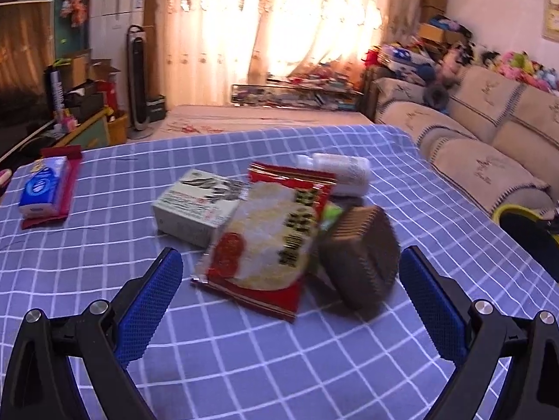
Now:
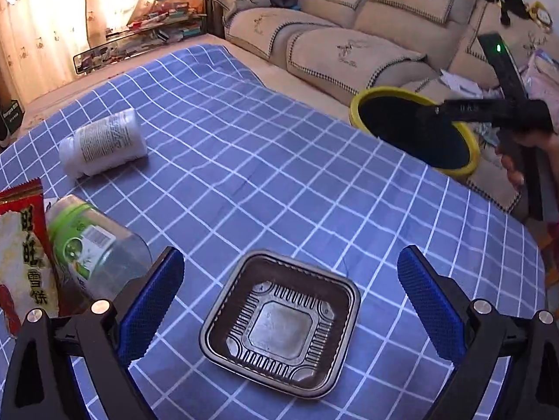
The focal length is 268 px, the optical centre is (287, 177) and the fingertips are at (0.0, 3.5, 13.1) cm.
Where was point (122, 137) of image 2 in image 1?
[359, 176]
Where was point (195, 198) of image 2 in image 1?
[404, 239]
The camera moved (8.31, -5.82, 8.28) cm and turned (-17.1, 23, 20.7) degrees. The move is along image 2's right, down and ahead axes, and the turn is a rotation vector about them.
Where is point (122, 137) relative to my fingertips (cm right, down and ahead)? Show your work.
Same point in image 1: (359, 176)
Lens distortion: too large to triangulate
Depth by eye ≈ 19.6 cm
Right of the camera ≈ -14.1 cm
Down from the camera ≈ -3.5 cm
From the fingertips = (right, down, depth) - fingertips = (-14.1, -3.5, 19.6) - (0.0, 3.5, 13.1) = (-14.1, -7.0, 6.5) cm
Between the fingers? no
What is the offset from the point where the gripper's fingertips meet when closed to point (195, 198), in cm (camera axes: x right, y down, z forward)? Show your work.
Same point in image 1: (404, 239)
Lens distortion: too large to triangulate
Depth by eye ≈ 20.1 cm
Right of the camera ≈ -7.2 cm
Down from the camera ≈ 1.6 cm
From the fingertips = (right, down, depth) - fingertips = (-7.2, 1.6, 20.1) - (0.0, 3.5, 13.1) = (-7.2, -1.9, 7.0) cm
Between the fingers? no
